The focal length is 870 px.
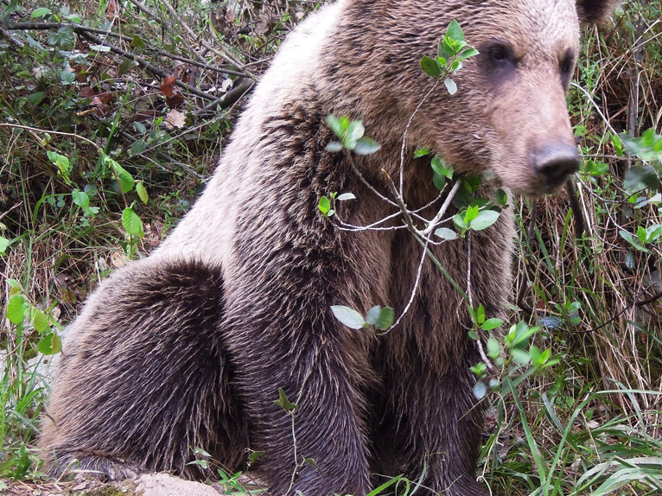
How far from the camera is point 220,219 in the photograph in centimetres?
406

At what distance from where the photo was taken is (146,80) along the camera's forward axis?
6.07 metres

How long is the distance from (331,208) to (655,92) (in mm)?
2856

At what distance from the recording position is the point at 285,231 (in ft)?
11.8

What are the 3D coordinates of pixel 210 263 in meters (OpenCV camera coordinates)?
(-0.55, 0.07, 4.05)

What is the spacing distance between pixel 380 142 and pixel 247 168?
2.09 feet

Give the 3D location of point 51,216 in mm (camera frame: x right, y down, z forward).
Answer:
(-1713, -196, 5486)

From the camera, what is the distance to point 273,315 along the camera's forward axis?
360cm

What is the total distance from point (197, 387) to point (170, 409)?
0.15 m

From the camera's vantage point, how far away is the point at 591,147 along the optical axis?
17.2 feet

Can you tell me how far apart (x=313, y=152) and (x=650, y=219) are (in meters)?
2.28

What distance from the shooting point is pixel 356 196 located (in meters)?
3.66

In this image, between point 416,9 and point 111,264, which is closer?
point 416,9

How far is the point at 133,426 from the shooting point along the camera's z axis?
3.85 metres

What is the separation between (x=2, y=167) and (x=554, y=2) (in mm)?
3420

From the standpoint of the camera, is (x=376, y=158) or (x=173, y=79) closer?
(x=376, y=158)

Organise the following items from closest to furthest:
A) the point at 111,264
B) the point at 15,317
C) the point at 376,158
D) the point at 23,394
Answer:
the point at 15,317 → the point at 376,158 → the point at 23,394 → the point at 111,264

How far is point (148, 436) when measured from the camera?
12.7 ft

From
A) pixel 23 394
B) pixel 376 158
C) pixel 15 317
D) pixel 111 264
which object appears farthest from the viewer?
pixel 111 264

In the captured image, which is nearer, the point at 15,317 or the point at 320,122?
the point at 15,317

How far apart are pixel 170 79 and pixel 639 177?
3.15m

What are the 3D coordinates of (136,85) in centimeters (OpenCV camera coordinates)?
(-128, -108, 586)

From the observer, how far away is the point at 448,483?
12.6ft
